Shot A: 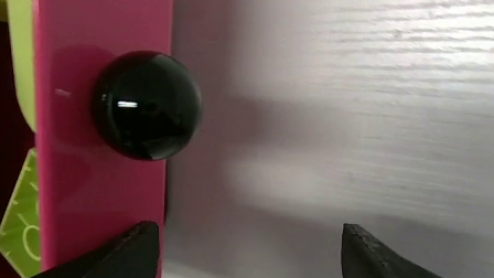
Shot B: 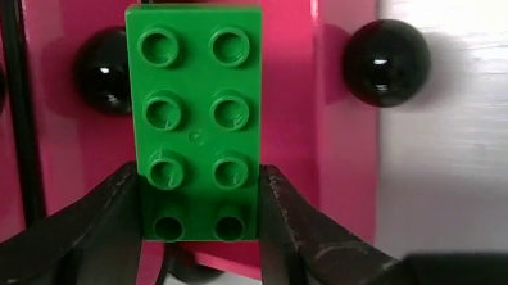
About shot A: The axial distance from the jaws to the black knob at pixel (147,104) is 17 mm.
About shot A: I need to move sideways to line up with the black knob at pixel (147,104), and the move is 29 mm to the left.
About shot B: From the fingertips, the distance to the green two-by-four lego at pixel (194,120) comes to 30 mm.
